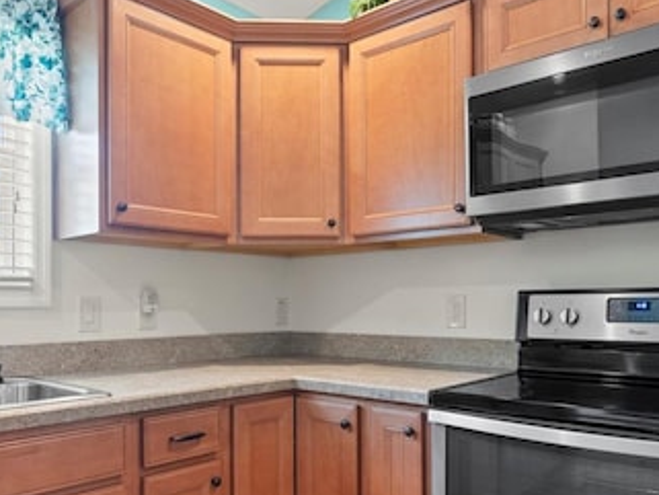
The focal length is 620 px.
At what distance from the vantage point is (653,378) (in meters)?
1.82

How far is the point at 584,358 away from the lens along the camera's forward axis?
1.96 meters

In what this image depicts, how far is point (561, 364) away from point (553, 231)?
466 mm

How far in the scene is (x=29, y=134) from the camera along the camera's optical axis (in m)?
2.15

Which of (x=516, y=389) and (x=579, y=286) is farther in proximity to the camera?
(x=579, y=286)

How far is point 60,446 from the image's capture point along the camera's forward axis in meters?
1.46

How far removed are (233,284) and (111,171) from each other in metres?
0.88

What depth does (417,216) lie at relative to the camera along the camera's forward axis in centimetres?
215

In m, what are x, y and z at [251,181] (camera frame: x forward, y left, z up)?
(2.36, 0.30, 0.24)

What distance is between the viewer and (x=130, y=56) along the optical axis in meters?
2.08

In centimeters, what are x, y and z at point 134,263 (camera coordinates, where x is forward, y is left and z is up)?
(238, 75, -7)

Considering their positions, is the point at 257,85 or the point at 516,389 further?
the point at 257,85

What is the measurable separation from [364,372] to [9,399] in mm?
1147

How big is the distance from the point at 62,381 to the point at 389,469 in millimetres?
1078

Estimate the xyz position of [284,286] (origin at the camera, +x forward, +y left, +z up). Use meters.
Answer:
(2.96, 0.22, -0.19)

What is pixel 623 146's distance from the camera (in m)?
1.72

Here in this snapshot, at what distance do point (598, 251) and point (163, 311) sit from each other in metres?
1.61

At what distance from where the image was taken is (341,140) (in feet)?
7.85

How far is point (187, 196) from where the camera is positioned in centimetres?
220

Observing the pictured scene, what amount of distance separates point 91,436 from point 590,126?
5.15 ft
